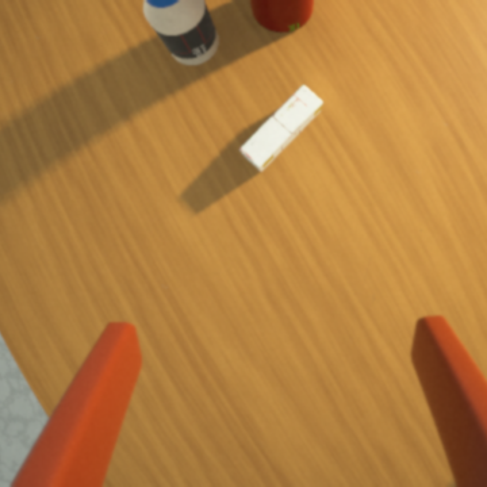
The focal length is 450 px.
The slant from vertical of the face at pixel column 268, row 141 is 90 degrees.
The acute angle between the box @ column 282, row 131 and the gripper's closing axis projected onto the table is 45 degrees.
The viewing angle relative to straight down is 6 degrees.
